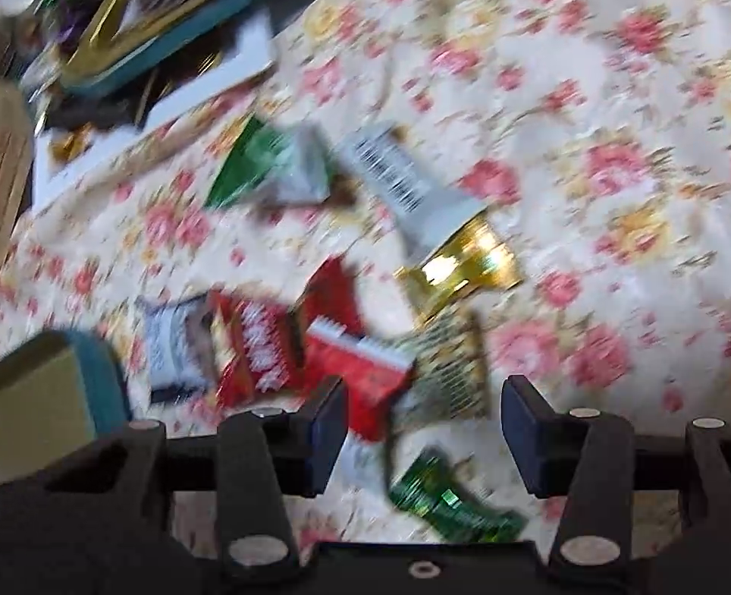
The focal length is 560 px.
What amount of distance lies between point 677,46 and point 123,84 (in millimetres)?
323

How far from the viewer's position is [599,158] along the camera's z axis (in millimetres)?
235

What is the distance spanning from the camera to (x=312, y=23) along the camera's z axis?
0.290 m

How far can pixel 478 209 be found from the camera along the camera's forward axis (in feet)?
0.802

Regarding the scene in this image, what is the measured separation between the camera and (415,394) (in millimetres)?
236

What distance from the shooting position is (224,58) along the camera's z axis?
12.69 inches

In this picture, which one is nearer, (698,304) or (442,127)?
(698,304)

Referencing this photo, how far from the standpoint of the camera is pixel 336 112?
29.2cm

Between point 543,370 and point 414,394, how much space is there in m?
0.057

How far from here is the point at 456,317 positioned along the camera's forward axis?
0.773 ft

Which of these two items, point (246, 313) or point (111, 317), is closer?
point (246, 313)

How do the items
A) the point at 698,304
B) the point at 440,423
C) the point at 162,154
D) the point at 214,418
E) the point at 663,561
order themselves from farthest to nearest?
the point at 162,154, the point at 214,418, the point at 440,423, the point at 698,304, the point at 663,561

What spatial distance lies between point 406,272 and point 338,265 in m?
0.032

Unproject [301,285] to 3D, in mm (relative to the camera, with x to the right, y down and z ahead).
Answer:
(-33, -6, 290)

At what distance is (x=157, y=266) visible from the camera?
1.107 ft

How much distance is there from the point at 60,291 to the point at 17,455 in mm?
144

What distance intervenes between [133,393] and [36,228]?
14.6 centimetres

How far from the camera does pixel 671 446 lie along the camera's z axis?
0.274 feet

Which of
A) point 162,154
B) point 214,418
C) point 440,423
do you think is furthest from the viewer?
point 162,154

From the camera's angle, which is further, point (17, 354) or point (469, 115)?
point (17, 354)

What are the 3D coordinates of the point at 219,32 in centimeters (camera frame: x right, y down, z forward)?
(-9.9, -17.0, 33.3)

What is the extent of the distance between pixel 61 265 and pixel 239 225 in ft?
0.559

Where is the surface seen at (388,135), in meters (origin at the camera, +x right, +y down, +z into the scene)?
(0.010, -0.076, 0.260)
